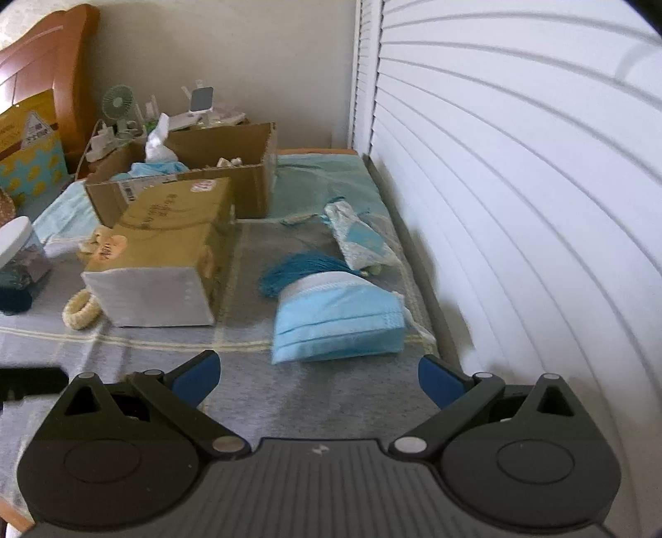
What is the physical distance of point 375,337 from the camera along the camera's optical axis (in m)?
0.176

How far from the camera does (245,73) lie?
785 mm

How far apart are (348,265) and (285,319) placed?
67 millimetres

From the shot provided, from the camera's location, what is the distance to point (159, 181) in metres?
0.278

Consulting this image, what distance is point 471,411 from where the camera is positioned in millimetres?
68

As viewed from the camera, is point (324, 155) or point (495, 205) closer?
point (495, 205)

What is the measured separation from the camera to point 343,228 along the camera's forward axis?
24.8cm

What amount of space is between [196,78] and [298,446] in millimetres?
1074

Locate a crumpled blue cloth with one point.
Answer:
(157,169)

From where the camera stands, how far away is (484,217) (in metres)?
0.172

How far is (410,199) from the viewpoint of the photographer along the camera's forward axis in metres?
0.311

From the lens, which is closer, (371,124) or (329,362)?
(329,362)

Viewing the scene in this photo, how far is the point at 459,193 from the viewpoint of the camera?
20.4 centimetres

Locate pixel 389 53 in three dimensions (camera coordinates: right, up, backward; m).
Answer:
(0.093, 0.313, -0.323)

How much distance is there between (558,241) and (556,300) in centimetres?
2.7

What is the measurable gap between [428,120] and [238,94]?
0.835 meters

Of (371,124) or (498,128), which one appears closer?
(498,128)

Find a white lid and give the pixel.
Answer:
[12,234]

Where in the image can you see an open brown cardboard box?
[231, 165]

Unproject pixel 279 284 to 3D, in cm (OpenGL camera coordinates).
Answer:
(-3.1, 0.0, -23.3)
